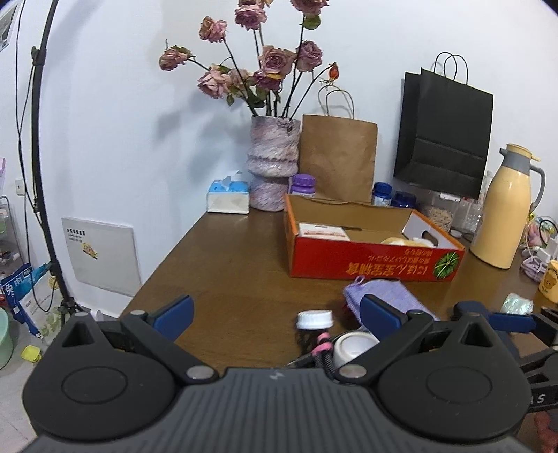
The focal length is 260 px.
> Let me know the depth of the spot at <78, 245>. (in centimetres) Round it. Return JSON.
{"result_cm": 89}
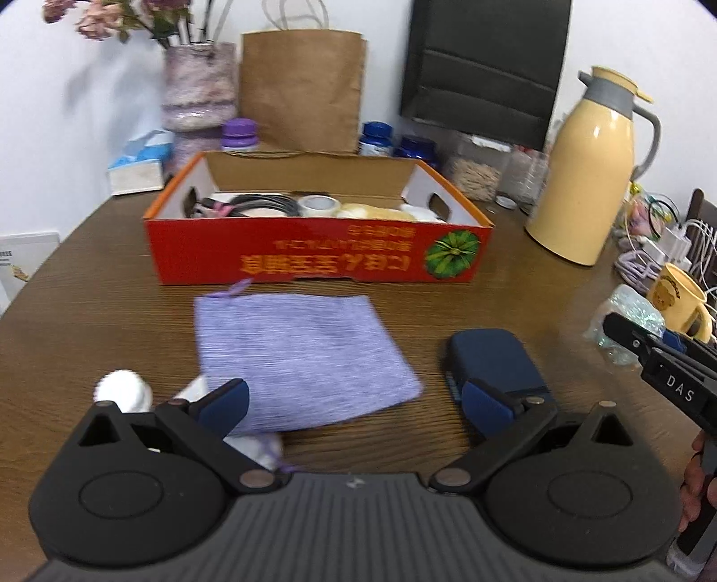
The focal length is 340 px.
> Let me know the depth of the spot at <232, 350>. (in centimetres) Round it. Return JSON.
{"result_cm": 19}
